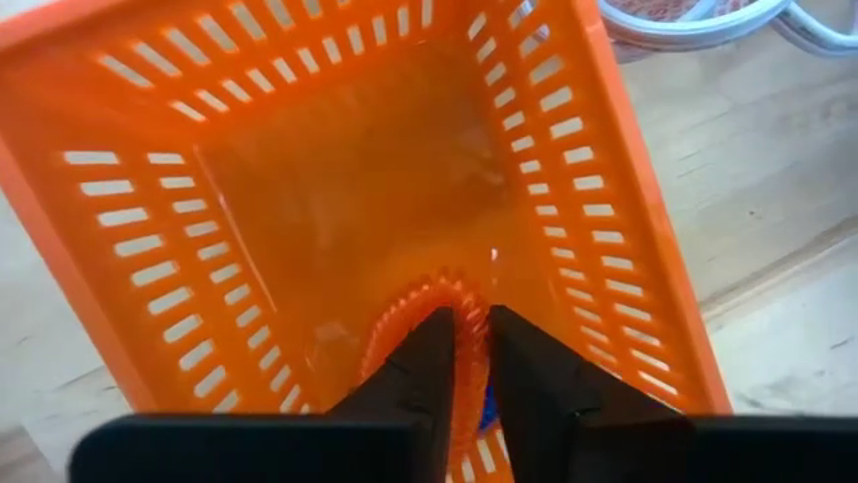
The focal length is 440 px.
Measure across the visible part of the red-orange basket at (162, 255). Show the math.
Physical span ≈ 12.1 cm
Opposite edges: (12, 207), (662, 207)
Span in pixels = 662 − 12 = 650 px
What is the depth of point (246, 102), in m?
0.12
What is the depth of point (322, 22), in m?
0.10
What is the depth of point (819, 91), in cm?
14.6
